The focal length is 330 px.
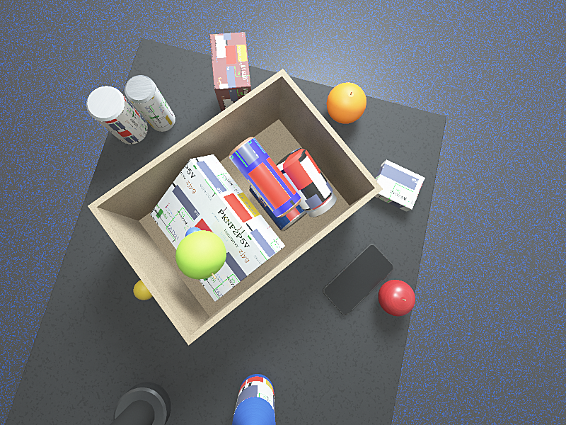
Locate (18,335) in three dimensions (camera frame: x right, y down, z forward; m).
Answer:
(-1.027, 0.477, 1.281)

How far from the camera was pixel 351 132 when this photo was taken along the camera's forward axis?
72.1cm

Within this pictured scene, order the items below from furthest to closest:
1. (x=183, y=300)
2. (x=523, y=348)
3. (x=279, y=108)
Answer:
(x=523, y=348) > (x=279, y=108) > (x=183, y=300)

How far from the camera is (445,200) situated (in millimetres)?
1442

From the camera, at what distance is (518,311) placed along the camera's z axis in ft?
4.538

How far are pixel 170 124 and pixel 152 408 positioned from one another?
54.1 cm

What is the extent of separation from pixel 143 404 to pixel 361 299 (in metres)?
0.440

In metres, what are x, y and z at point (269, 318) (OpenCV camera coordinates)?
(-0.026, 0.210, 0.654)

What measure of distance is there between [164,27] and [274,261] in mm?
1366

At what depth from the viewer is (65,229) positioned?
4.427 feet

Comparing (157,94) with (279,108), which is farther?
(279,108)

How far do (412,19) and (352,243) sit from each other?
1.404 meters

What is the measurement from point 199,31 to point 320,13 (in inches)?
22.62

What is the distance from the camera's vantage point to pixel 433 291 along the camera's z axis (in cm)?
138.0

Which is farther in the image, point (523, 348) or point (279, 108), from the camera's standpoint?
point (523, 348)

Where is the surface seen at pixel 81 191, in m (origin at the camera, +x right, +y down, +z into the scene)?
(-0.840, -0.087, 1.375)

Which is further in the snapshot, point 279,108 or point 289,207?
point 279,108

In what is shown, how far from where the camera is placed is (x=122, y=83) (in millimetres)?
1455

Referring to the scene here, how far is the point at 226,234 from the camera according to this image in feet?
1.795

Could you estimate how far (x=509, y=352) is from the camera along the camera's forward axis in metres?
1.356

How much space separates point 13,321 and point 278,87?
1.417 metres

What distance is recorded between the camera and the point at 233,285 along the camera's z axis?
1.878 ft

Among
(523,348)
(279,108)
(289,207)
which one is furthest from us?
(523,348)
